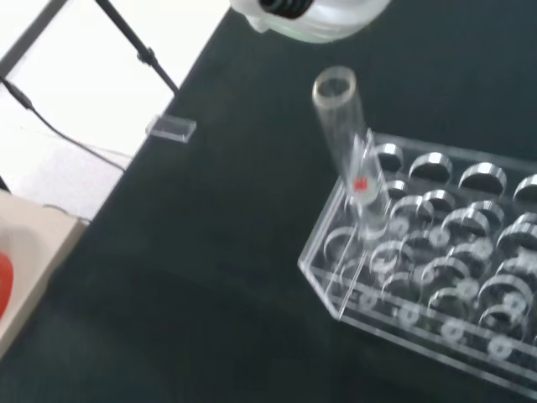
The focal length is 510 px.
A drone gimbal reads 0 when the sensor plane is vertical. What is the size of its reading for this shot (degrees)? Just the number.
53
